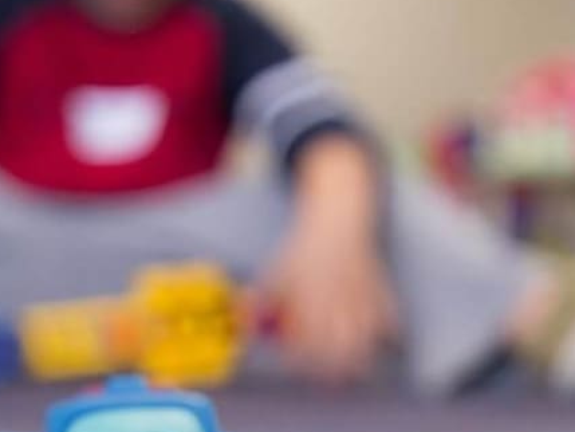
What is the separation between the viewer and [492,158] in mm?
3049

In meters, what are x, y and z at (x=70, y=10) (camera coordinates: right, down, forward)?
(-0.16, -0.15, 1.07)

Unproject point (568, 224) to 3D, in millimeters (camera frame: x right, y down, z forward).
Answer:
(645, 20, 3237)

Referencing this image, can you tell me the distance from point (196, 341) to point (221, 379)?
5 centimetres

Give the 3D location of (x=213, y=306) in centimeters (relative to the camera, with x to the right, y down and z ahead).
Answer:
(-5, 6, 93)

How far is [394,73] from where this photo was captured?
3858 millimetres

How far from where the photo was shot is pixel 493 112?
129 inches

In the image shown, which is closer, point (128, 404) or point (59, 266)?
point (128, 404)

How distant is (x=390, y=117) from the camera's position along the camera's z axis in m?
3.87

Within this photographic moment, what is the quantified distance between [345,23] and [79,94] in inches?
110

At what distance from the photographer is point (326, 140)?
3.30 ft

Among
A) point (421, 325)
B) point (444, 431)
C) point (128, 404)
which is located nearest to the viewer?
point (128, 404)

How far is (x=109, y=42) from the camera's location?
1054 millimetres

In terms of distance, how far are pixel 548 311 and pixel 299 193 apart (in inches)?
7.7

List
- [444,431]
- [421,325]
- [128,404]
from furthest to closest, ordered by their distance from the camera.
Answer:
[421,325], [444,431], [128,404]

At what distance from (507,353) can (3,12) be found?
17.5 inches

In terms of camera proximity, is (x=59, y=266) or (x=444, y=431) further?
(x=59, y=266)

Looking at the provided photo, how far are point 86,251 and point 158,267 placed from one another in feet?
0.17

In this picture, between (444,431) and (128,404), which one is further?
(444,431)

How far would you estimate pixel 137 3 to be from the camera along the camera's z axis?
104 centimetres

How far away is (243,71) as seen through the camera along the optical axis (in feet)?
3.50

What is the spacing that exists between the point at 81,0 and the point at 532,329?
408mm

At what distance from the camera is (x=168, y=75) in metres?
1.06
